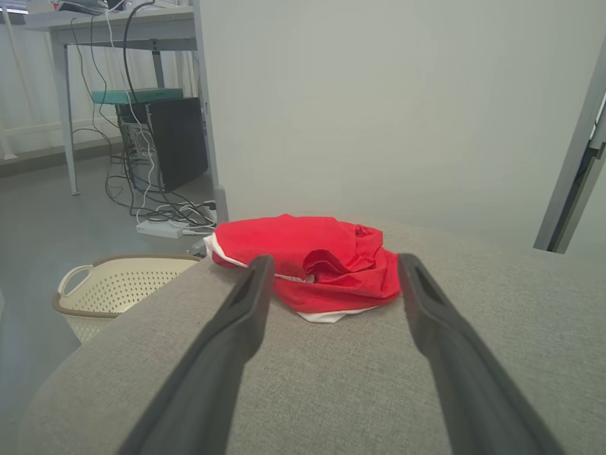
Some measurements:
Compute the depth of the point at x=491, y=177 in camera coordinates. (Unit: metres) Close to 0.652 metres.
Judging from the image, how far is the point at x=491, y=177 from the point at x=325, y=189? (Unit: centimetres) Roughly 42.7 centimetres in a straight line.
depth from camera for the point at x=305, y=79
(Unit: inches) About 31.3 inches from the camera.
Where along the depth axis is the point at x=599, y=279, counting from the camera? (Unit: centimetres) That's 33.7 centimetres.
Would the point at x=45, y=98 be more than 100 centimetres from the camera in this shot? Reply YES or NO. YES.
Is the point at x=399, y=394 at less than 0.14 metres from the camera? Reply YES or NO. NO.
